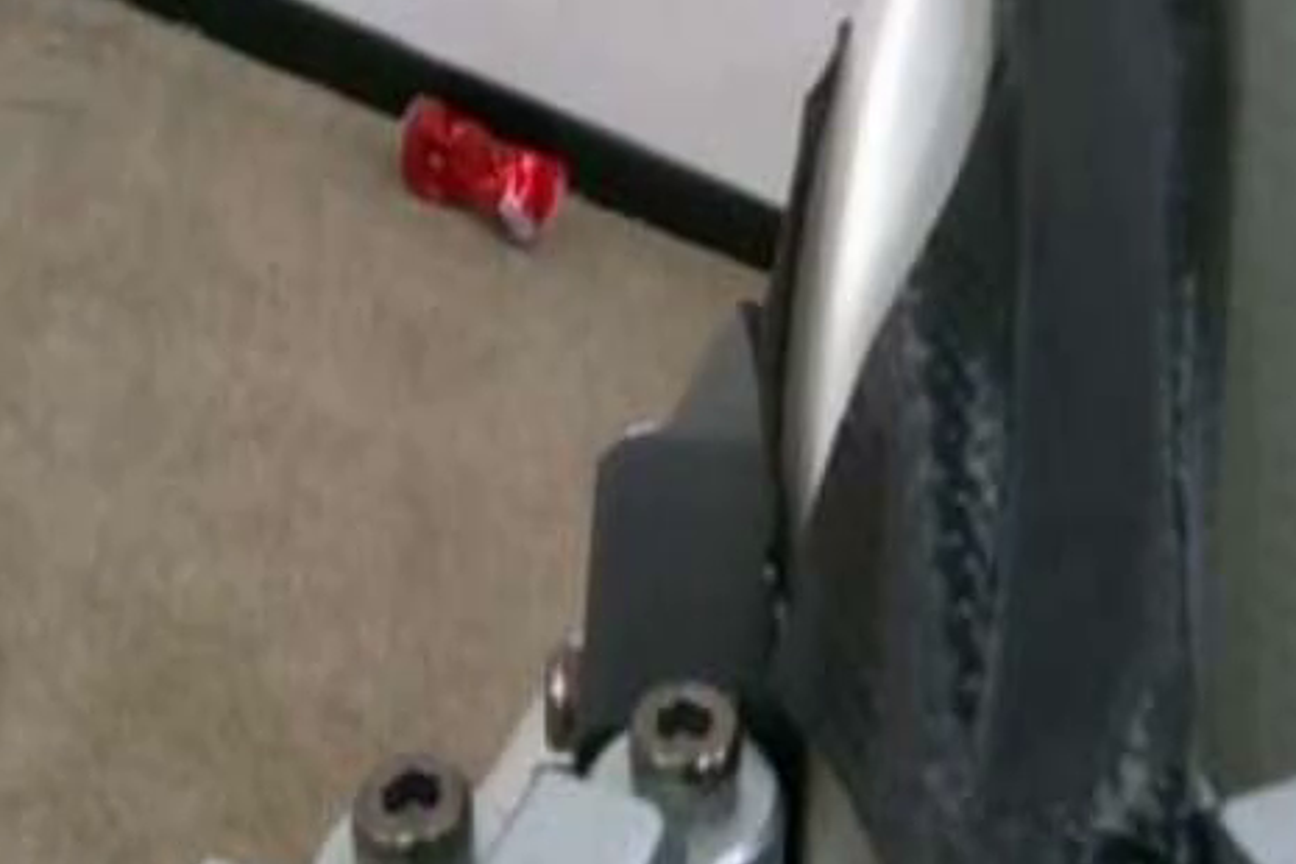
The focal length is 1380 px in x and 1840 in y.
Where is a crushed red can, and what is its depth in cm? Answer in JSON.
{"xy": [480, 171], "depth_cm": 110.6}
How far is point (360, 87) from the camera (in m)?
1.15
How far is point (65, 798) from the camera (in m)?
0.71
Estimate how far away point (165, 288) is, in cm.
94.5
